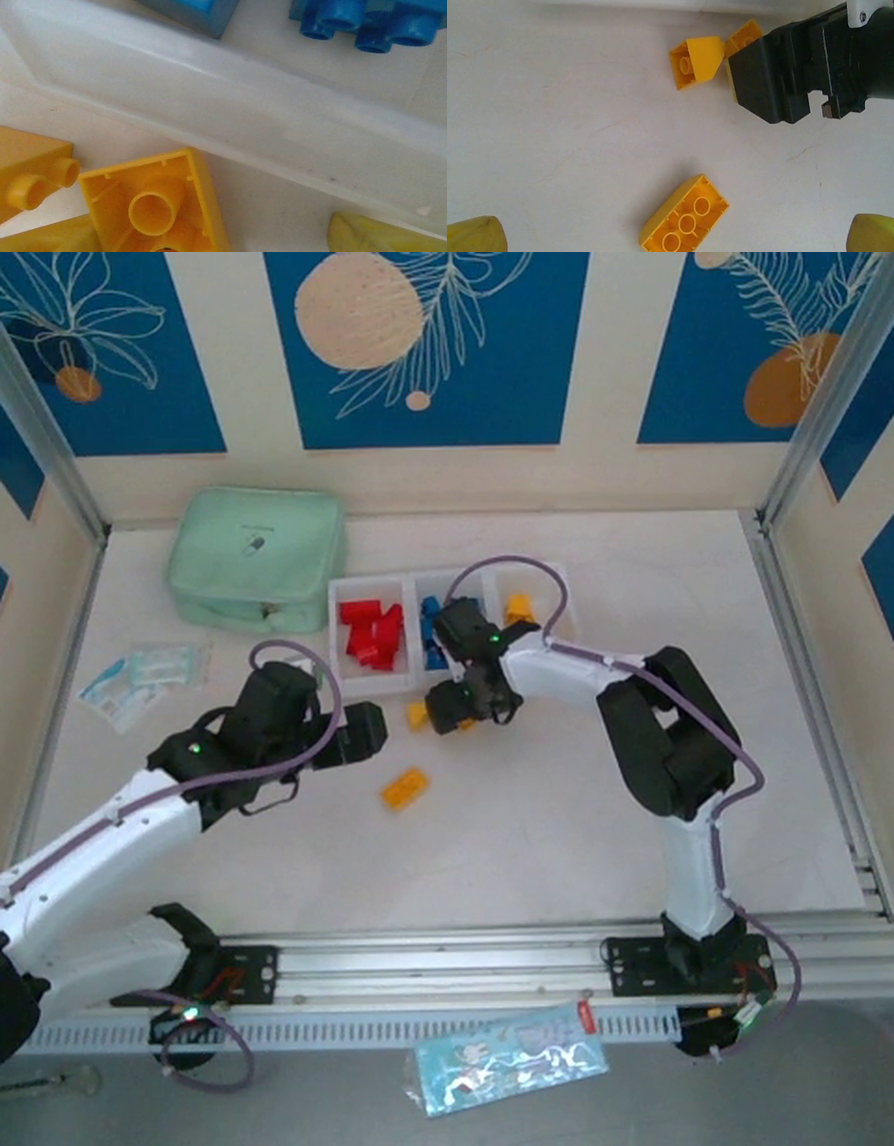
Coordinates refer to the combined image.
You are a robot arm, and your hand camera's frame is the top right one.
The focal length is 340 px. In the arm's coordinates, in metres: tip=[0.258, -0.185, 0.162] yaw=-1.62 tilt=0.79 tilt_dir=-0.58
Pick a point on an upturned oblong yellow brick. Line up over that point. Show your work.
Upturned oblong yellow brick: pixel (684, 224)
Going straight down, the gripper lands at: (575, 203)
Gap right in the picture: about 0.071 m
Gap up in the picture: about -0.016 m
Picture right, in the arm's axes = (cos(yaw), sin(yaw)) = (cos(-1.62), sin(-1.62)) = (-0.049, -0.999)
Picture up, in the arm's axes = (-sin(yaw), cos(yaw)) = (0.999, -0.049)
Move = gap right * picture right + gap up * picture up = 0.071 * (-0.049, -0.999) + (-0.016) * (0.999, -0.049) = (-0.019, -0.070) m
Target = tip + move = (0.258, -0.185) + (-0.019, -0.070) = (0.239, -0.255) m
Distance to move = sqrt((-0.019)^2 + (-0.070)^2) = 0.073 m
Lined up already (within 0.02 m)? 0.073 >= 0.02, so no
